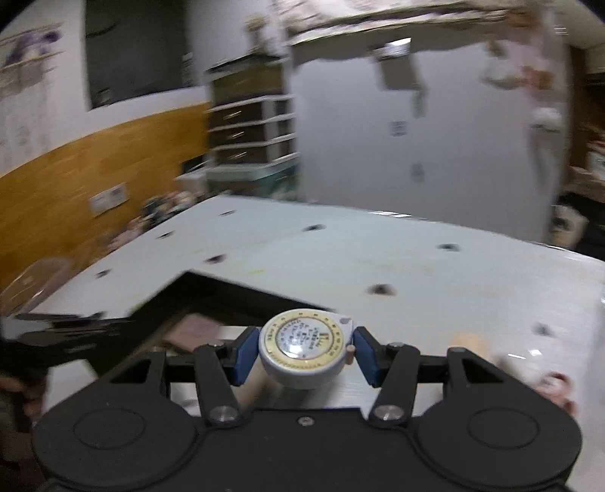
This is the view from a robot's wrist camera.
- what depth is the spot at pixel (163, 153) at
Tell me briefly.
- Measured from the camera, the spot at pixel (163, 153) is 118.5 centimetres away.
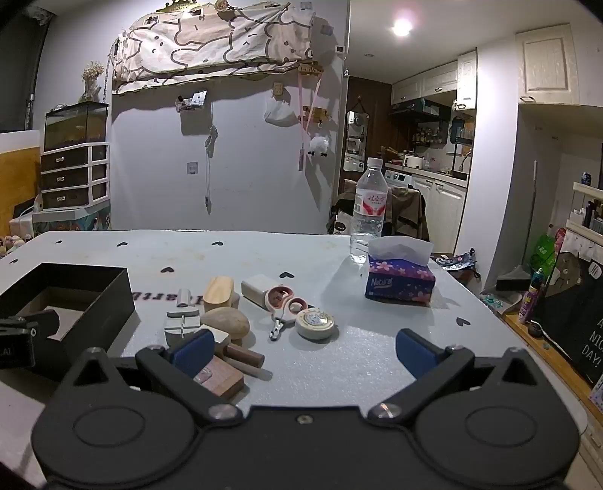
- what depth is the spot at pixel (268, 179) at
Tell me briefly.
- Measured from the camera, the spot at pixel (268, 179) is 123.8 centimetres away.
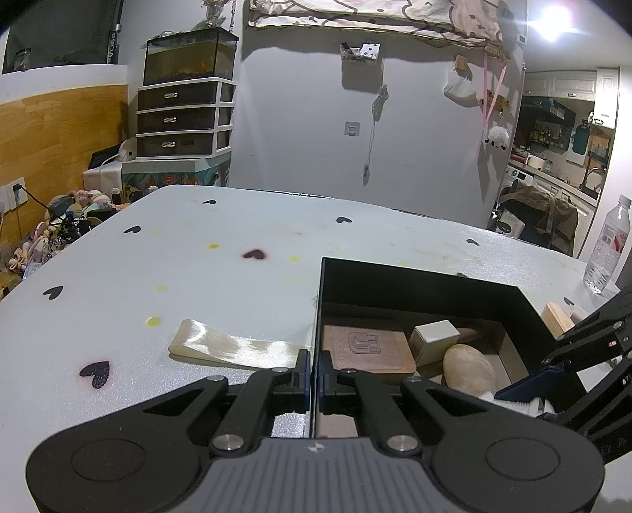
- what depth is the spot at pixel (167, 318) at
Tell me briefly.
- Measured from the camera, the spot at pixel (167, 318) is 25.3 centimetres away.
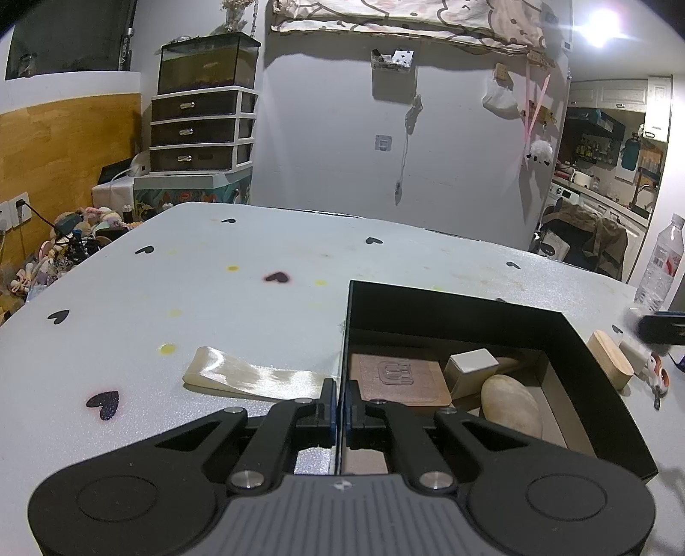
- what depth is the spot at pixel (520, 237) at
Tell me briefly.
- Measured from the camera, the spot at pixel (520, 237) is 110.7 centimetres away.
